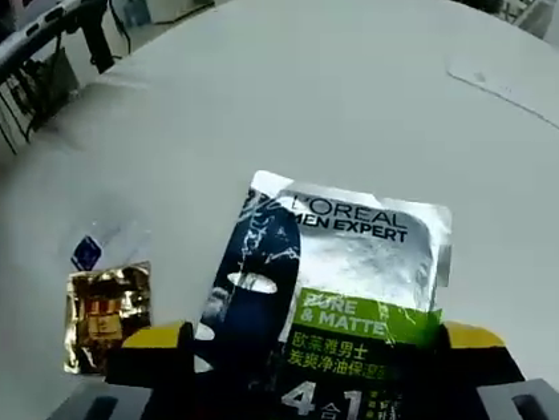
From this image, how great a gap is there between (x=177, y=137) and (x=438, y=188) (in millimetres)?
193

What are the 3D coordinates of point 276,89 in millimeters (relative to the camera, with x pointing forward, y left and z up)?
(232, 4, 105)

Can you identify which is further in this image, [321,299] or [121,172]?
[121,172]

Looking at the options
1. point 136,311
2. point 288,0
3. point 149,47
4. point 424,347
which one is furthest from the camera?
point 288,0

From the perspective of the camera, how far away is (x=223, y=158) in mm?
187

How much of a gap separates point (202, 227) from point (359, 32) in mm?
326

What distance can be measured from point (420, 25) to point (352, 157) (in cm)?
35.6

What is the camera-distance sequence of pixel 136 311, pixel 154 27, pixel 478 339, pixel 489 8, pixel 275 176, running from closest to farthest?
pixel 478 339 → pixel 136 311 → pixel 275 176 → pixel 489 8 → pixel 154 27

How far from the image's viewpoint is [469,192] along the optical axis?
0.505 ft

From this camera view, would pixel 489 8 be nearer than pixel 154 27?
Yes

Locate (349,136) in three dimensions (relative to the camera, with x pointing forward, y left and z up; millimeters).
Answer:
(190, -49, 52)

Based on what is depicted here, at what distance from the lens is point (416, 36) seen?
1.018 feet

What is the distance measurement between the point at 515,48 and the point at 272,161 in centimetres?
55.0

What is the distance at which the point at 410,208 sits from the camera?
15.1cm

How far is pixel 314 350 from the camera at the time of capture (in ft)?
0.370

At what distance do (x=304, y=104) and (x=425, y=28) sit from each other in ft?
1.034

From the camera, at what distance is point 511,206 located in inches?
5.65

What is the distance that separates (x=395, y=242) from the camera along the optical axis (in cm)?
14.0

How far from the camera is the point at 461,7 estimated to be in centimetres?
48.3

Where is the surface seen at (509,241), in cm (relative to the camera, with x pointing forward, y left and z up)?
(13.0, -14.0, -2.1)

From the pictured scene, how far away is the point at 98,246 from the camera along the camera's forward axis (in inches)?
6.06

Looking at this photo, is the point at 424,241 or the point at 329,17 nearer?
the point at 424,241

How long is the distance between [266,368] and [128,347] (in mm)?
59
